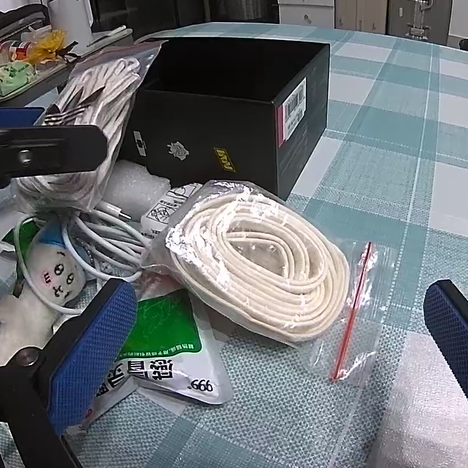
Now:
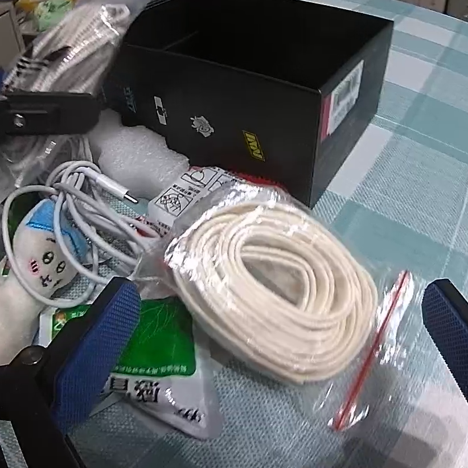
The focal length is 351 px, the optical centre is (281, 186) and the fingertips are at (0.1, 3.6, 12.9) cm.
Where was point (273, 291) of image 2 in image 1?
[259, 265]
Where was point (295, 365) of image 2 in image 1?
[288, 323]
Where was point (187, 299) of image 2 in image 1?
[186, 279]
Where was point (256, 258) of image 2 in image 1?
[239, 241]
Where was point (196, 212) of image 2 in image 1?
[185, 209]
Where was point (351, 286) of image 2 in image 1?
[323, 255]
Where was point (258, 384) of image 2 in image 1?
[259, 352]
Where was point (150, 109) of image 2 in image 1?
[131, 143]
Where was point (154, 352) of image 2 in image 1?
[163, 335]
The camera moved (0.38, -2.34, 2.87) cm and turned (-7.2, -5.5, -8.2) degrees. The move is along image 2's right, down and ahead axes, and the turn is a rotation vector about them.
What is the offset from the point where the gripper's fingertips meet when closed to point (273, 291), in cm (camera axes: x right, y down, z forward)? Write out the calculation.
In image 1: (259, 265)
Lens distortion: small
Without the rotation = (259, 265) rotated by (7.2, 5.5, 8.2) degrees = (285, 218)
Shift in y = 218 - 291 = -73 px
Pixels from centre = 218 - 186 = 32 px
Depth = (focal length × move down - pixels from centre × move ahead) / shift = (351 × (-2.34) - 32 × 2.87) / (-73) = (-821.34 - 91.84) / (-73) = -913.18 / (-73) = 12.5 cm
Right of the camera ≈ -0.3 cm
Down from the camera ≈ 3.9 cm
From the fingertips = (right, down, depth) - fingertips = (-0.3, 3.9, 12.5) - (0.1, 3.6, 12.9) = (-0.4, 0.3, -0.4) cm
Is that point where the fingertips would close? yes
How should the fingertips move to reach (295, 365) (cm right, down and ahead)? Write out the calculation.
In image 1: (288, 323)
Lens distortion: too large to triangulate
Depth ≈ 11.0 cm
Right of the camera ≈ 0.5 cm
Down from the camera ≈ 6.2 cm
From the fingertips = (right, down, depth) - fingertips = (0.5, 6.2, 11.0) - (0.1, 3.6, 12.9) = (0.4, 2.6, -1.9) cm
Is that point where the fingertips would close? no
